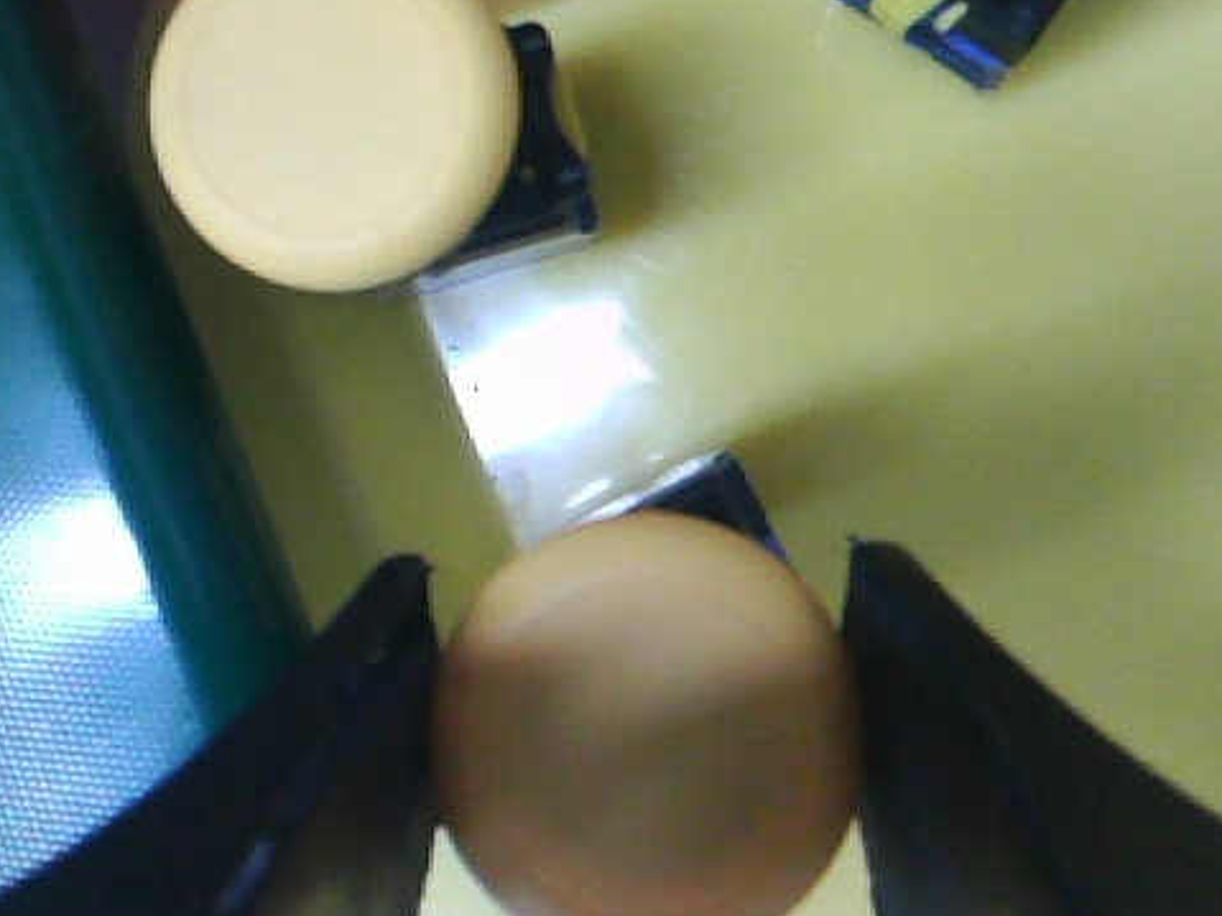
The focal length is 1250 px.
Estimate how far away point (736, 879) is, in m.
0.10
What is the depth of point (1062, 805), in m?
0.07
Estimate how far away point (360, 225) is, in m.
0.13
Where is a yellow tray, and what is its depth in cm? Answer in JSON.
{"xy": [1098, 335], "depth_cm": 19.7}
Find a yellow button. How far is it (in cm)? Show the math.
Position in the image: (332, 80)
Endpoints: (151, 105), (516, 105)
Apparent size = 516 − 151 = 365 px
True size ≈ 3.8 cm
Depth = focal length × true size / apparent size = 1250 × 3.8 / 365 = 13.0 cm
